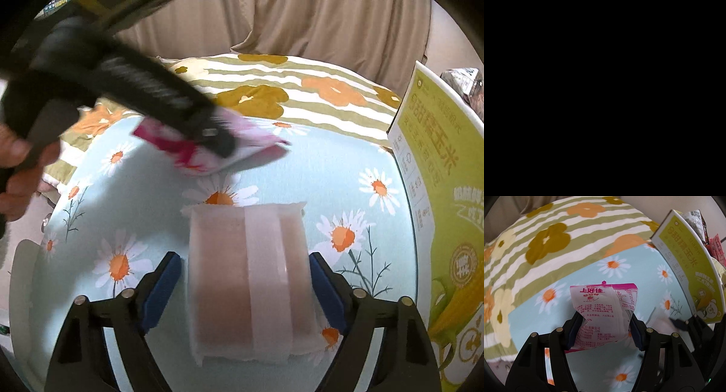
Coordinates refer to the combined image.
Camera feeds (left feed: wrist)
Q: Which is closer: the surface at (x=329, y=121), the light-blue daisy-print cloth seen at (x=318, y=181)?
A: The light-blue daisy-print cloth seen at (x=318, y=181)
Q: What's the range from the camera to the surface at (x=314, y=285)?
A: About 9.1 centimeters
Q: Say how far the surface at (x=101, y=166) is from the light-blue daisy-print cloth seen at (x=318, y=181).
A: About 23.6 centimeters
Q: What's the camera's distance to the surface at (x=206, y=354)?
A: About 7.8 centimeters
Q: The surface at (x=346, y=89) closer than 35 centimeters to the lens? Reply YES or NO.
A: NO
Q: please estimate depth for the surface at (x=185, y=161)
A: About 13.2 centimeters
